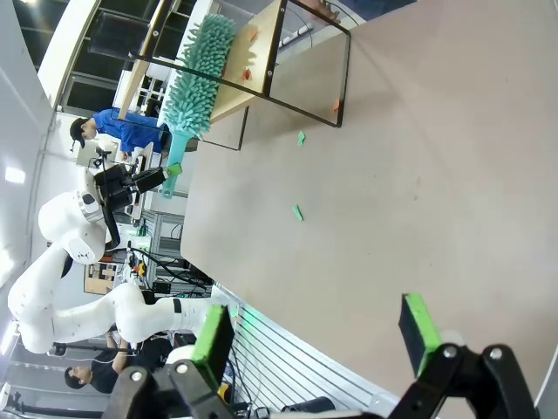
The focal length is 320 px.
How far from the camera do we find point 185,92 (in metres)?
0.554

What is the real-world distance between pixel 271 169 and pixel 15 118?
361.2cm

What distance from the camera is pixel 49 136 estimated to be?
397.1 cm

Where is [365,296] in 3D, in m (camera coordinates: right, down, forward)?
(0.131, 0.111, 0.433)

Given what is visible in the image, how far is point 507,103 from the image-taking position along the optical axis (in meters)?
0.278

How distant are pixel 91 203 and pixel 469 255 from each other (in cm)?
61.3

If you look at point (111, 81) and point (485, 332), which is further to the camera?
point (111, 81)

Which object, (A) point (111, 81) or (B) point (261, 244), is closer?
(B) point (261, 244)

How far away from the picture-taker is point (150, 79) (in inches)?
158.49

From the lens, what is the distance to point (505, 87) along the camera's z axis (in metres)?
0.279

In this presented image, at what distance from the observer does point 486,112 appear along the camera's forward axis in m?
0.304

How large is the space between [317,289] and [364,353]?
0.140m

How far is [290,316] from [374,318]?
0.197 m

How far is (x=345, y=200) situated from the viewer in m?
0.492

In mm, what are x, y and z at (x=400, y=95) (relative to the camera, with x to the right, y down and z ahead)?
(186, -181, 418)

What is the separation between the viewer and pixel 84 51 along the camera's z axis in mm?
3816

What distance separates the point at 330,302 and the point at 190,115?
16.37 inches

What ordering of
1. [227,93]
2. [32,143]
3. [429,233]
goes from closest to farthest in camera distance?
[429,233] < [227,93] < [32,143]

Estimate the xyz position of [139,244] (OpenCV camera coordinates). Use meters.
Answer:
(-1.037, 0.200, 2.310)

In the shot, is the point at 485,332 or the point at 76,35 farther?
the point at 76,35

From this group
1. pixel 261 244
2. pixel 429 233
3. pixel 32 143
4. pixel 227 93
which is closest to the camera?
pixel 429 233

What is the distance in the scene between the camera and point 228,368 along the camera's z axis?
101.1 cm

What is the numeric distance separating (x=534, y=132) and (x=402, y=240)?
0.219 meters
